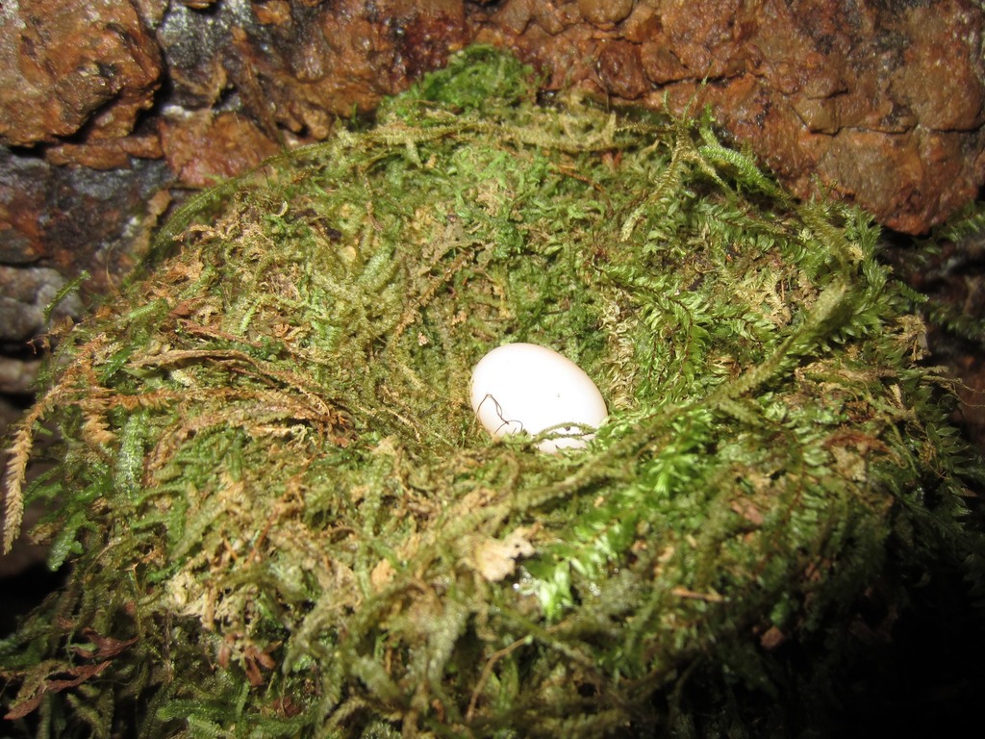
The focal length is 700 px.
Query: Range to the white egg? A rough figure will do.
Result: The white egg sits about 12 centimeters away.
Query: Range to the surface at [640, 562]? A rough figure will do.
Result: The surface at [640, 562] sits about 9 centimeters away.
Query: Range to the surface at [809, 427]? A rough figure will do.
Result: The surface at [809, 427] sits about 10 centimeters away.
Query: Range to the surface at [897, 471]? A rough figure will do.
Result: The surface at [897, 471] sits about 10 centimeters away.
Query: Range to the surface at [7, 264]? A rough figure will do.
Result: The surface at [7, 264] sits about 16 centimeters away.
